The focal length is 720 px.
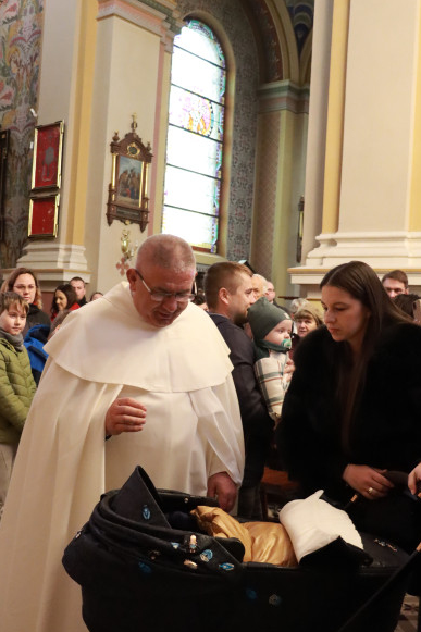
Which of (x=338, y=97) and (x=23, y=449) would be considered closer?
(x=23, y=449)

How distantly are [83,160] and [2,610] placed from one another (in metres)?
8.63

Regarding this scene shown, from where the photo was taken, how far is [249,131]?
14666mm

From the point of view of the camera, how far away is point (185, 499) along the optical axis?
6.92ft

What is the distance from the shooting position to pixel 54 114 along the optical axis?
1047 cm

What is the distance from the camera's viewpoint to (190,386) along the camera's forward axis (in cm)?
253

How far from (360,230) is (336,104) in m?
1.15

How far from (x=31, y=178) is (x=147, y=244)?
9128 millimetres

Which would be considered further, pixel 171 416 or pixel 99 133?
pixel 99 133

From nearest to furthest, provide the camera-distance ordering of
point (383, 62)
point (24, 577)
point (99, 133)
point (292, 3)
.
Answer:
point (24, 577) → point (383, 62) → point (99, 133) → point (292, 3)

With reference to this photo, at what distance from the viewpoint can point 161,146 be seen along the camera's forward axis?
11.9 m

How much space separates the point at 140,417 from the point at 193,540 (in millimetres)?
671

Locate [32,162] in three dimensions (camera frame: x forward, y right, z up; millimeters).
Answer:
(11101, -2702, 2319)

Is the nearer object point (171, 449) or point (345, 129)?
point (171, 449)

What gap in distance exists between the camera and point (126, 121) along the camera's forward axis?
10.3m

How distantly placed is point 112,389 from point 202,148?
475 inches

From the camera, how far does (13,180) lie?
38.0 feet

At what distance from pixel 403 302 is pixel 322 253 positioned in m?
2.11

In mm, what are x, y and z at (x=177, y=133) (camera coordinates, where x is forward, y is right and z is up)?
(13562, -603, 3376)

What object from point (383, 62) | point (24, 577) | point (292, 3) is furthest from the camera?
point (292, 3)

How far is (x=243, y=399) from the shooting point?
3463 mm

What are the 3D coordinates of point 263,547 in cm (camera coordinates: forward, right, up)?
(179, 13, -58)

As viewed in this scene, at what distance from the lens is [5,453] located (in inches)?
161
